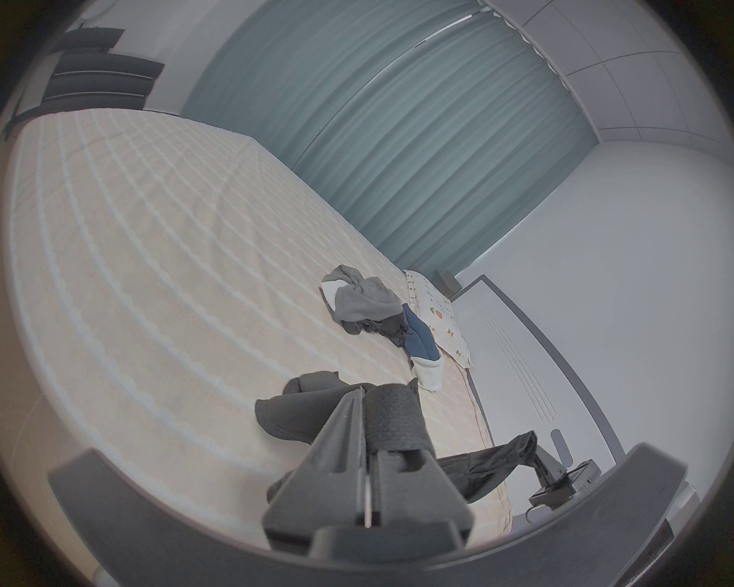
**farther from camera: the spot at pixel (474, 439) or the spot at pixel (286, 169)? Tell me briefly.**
I think the spot at pixel (286, 169).

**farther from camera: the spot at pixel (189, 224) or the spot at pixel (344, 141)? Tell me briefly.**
I think the spot at pixel (344, 141).

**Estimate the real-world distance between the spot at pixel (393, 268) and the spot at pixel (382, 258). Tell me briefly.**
It comes to 0.11 metres.

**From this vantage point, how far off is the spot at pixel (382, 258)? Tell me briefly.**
It's roughly 1.30 metres from the lens.

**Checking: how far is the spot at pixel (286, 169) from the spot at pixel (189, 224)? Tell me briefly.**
Around 1.03 metres, point to point.

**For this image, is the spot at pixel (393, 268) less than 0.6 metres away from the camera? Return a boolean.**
false

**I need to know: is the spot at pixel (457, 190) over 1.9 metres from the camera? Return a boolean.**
false

